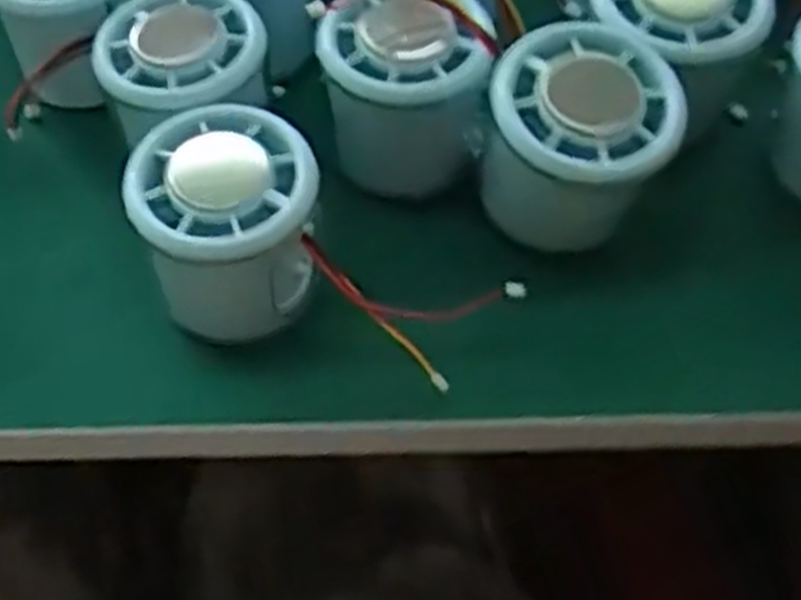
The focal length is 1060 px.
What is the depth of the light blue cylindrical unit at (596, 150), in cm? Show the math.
Opposite edges: (583, 20), (583, 250)
Actual size ~ 7.4 cm
Size in pixels = 250 - 20 = 230 px
Distance = focal length * actual size / size in pixels = 1060 * 7.4 / 230 = 34.1 cm
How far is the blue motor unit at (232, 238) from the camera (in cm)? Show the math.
Opposite edges: (223, 104), (223, 344)
Actual size ~ 7.6 cm
Size in pixels = 344 - 104 = 240 px
Distance = focal length * actual size / size in pixels = 1060 * 7.6 / 240 = 33.6 cm
